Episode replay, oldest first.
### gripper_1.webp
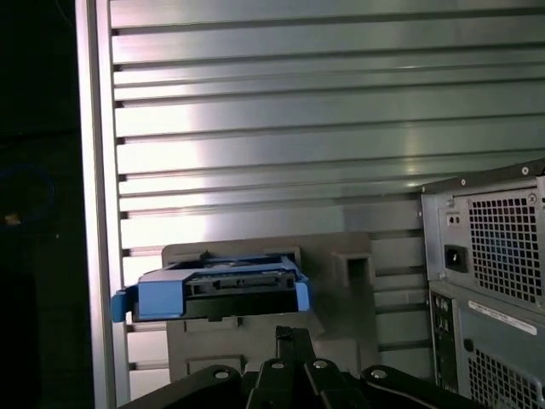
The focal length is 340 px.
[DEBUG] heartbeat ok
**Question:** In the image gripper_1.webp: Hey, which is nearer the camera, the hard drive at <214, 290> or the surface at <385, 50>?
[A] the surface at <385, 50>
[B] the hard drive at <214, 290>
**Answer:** B

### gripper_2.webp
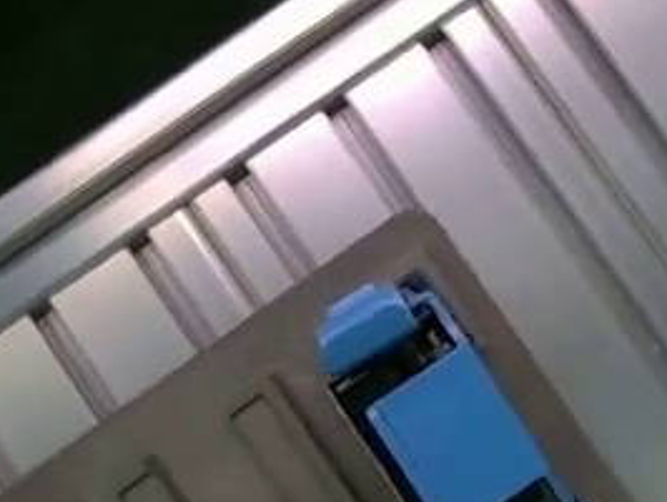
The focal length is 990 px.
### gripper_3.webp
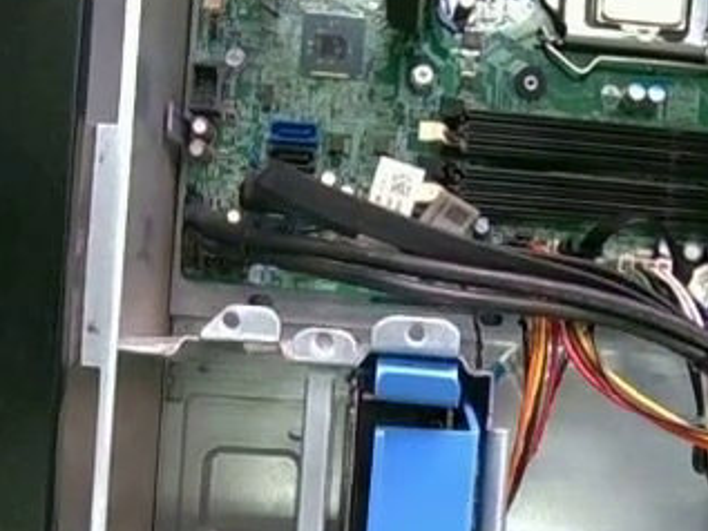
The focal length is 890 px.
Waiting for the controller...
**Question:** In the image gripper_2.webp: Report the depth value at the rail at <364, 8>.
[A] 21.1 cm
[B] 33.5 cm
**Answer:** B

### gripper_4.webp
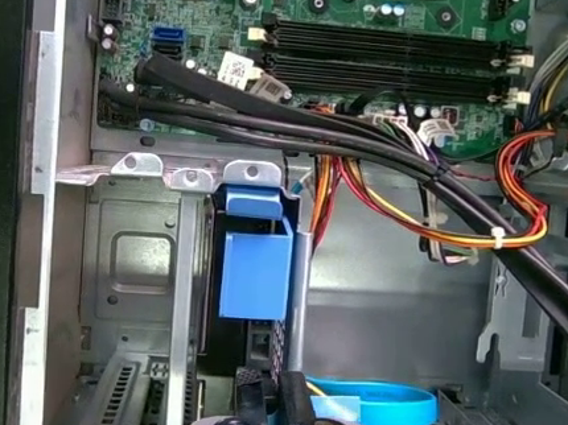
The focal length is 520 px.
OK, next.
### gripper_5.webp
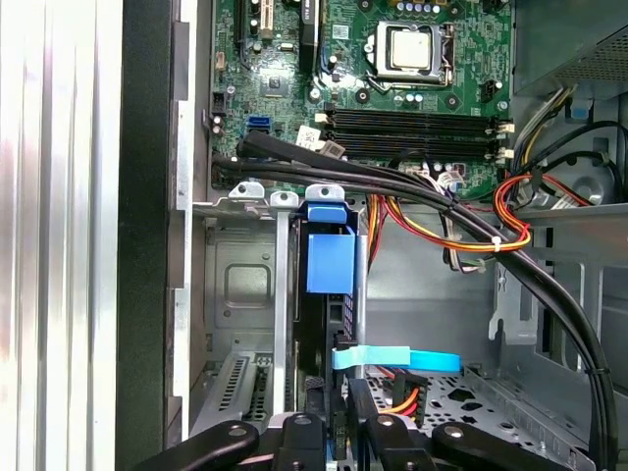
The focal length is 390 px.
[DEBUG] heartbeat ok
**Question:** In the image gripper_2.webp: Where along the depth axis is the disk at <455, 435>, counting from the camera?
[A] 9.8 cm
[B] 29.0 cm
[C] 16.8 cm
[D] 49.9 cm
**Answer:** C

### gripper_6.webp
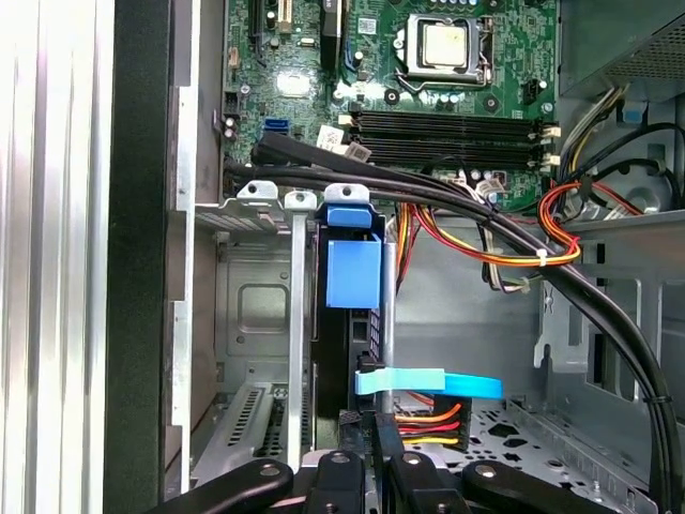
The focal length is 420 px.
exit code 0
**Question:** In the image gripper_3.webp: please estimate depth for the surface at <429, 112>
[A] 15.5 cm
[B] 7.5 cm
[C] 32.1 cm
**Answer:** C

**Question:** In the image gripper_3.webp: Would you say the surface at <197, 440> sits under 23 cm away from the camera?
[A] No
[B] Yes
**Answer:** A

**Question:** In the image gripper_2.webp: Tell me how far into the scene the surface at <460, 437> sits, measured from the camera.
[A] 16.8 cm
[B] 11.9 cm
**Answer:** A

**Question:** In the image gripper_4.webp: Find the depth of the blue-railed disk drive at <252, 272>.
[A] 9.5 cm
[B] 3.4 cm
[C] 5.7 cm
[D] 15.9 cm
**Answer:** D

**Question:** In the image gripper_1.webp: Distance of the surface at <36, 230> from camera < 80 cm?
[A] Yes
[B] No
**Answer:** B

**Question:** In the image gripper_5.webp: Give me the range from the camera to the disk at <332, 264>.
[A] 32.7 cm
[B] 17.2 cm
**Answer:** B

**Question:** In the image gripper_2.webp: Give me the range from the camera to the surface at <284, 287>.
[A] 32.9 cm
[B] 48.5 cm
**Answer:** A

